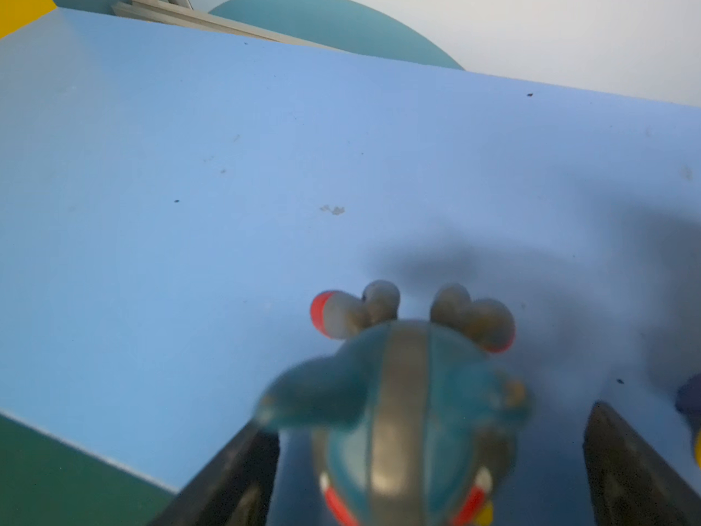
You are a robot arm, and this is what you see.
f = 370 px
What distance separates the spot at (412, 111) from the spot at (47, 319) (m)? Answer: From the spot at (412, 111) to the spot at (47, 319) it is 0.167m.
Depth to the spot at (273, 503), please. Report lengths in m. Answer: The photo places the spot at (273, 503) at a depth of 0.110m.
Give the depth of the spot at (412, 111) relative to the camera. Report lengths in m. Answer: Relative to the camera, the spot at (412, 111) sits at a depth of 0.184m.
What's the depth of the spot at (67, 297) in this frame (m)? Answer: The spot at (67, 297) lies at roughly 0.159m from the camera.
Which is the more faraway one, the spot at (62, 24) or the spot at (47, 319)? Answer: Out of the spot at (62, 24) and the spot at (47, 319), the one further from the camera is the spot at (62, 24).
Looking at this photo, what's the depth of the spot at (64, 303) (m)? Answer: Along the camera's viewing axis, the spot at (64, 303) is 0.158m out.
